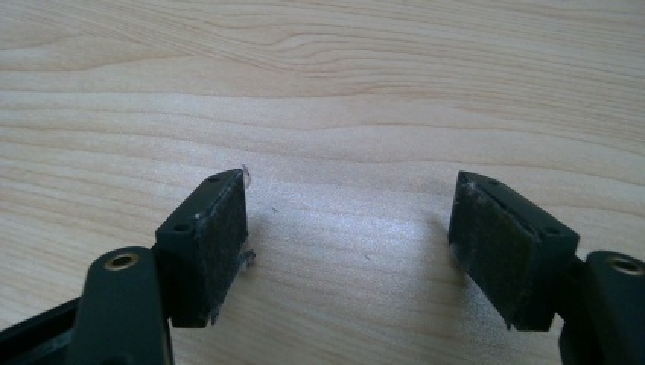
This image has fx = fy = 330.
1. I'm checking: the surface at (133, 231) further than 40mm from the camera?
yep
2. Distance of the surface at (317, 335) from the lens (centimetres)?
The surface at (317, 335) sits about 9cm away.
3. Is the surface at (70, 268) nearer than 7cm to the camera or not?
nope
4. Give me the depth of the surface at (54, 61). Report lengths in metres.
0.14m.
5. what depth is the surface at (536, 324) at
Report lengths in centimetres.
Its depth is about 7cm.
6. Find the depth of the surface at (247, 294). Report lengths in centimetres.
The camera is 9cm from the surface at (247, 294).
